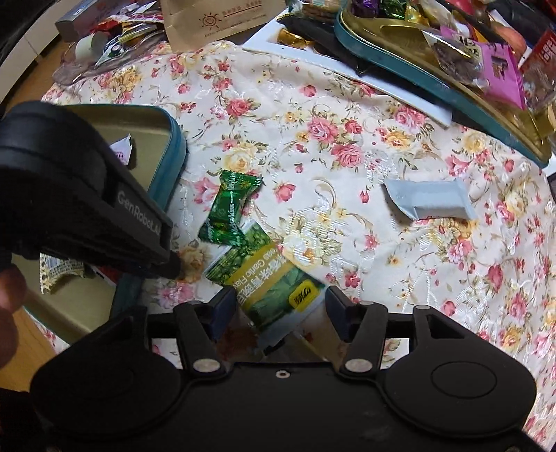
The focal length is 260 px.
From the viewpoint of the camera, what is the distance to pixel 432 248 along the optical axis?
179mm

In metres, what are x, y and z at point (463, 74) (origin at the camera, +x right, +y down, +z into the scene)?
(0.151, -0.131, 0.151)

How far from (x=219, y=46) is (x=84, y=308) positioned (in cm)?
28.6

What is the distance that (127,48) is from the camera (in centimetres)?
22.4

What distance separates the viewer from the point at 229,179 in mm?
185

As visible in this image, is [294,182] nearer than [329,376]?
No

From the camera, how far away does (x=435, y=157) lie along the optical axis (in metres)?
0.20

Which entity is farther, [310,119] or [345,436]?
[310,119]

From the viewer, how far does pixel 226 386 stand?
0.05 metres

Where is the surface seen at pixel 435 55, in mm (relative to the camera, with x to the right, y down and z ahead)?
(130, -149, 157)

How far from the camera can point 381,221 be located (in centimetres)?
18.5

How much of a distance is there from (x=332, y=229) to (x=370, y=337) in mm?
120

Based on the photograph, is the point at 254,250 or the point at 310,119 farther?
the point at 310,119

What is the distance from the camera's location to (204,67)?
0.683 feet

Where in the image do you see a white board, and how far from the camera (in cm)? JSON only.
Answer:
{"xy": [399, 95], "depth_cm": 20.0}

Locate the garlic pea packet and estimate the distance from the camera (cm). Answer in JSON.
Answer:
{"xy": [268, 278], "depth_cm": 16.8}

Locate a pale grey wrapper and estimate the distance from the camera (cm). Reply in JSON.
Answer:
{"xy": [427, 202], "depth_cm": 16.8}

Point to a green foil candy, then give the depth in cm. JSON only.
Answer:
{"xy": [231, 205], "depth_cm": 17.5}

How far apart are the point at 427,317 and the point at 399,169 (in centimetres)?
15.0

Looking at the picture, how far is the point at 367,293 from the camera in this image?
6.75 inches

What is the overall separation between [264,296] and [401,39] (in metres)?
0.25
